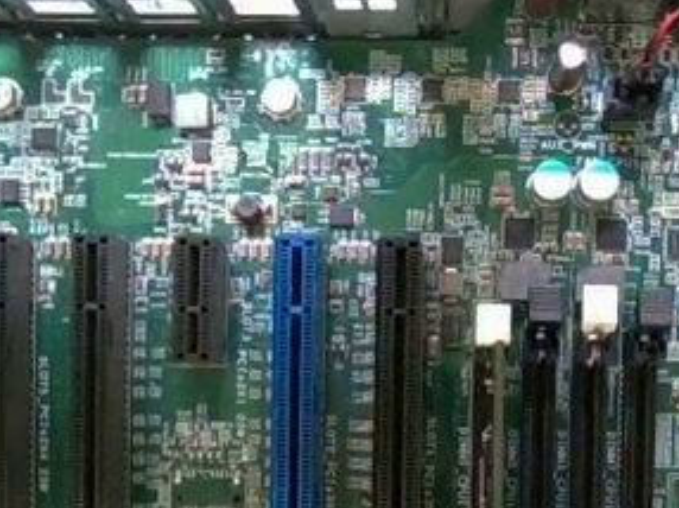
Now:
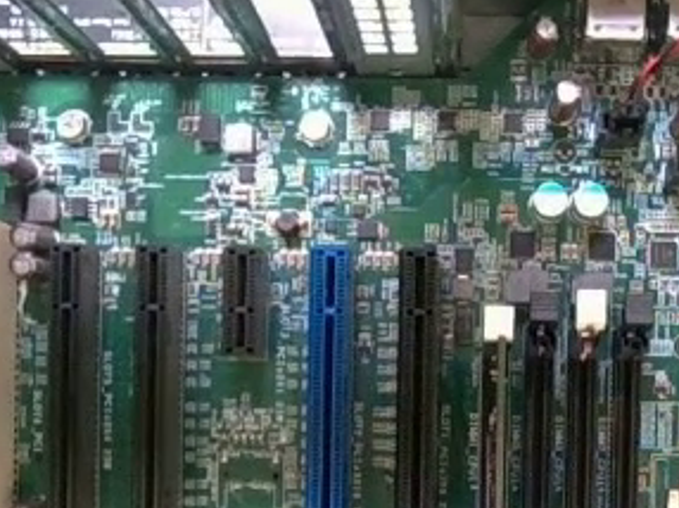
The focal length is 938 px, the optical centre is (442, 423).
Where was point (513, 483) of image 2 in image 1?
[509, 507]
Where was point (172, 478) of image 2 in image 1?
[117, 502]
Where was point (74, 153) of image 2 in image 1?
[3, 127]
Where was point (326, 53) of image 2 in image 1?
[291, 10]
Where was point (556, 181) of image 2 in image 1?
[559, 159]
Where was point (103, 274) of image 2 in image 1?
[37, 267]
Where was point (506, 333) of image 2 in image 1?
[503, 336]
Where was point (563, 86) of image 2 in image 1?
[567, 49]
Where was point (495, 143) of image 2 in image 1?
[487, 116]
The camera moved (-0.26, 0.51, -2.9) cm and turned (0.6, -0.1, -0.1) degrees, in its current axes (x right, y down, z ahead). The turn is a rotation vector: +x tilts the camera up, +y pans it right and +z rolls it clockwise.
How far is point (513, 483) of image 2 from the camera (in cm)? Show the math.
Same point in image 1: (509, 507)
Lens distortion: small
Corrected for the turn = (509, 507) rotated by (-0.6, 0.1, 0.1) degrees = (511, 517)
Disparity in y = 517 − 483 = 34 px
Pixels from centre = 517 − 423 = 94 px
Depth = (focal length × move down − pixels from centre × move ahead) / disparity = (938 × 0.51 − 94 × (-2.9)) / 34 = (478.38 − (-272.6)) / 34 = 750.98 / 34 = 22.1 cm
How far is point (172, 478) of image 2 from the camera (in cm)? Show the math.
Same point in image 1: (117, 502)
Lens distortion: small
Corrected for the turn = (117, 502) rotated by (-0.6, 0.1, 0.1) degrees = (118, 511)
Disparity in x = 118 − 172 = -54 px
Pixels from centre = 118 − 442 = -324 px
Depth = (focal length × move right − pixels from centre × move ahead) / disparity = (938 × (-0.26) − (-324) × (-2.9)) / (-54) = (-243.88 − 939.6) / (-54) = -1183.48 / (-54) = 21.9 cm
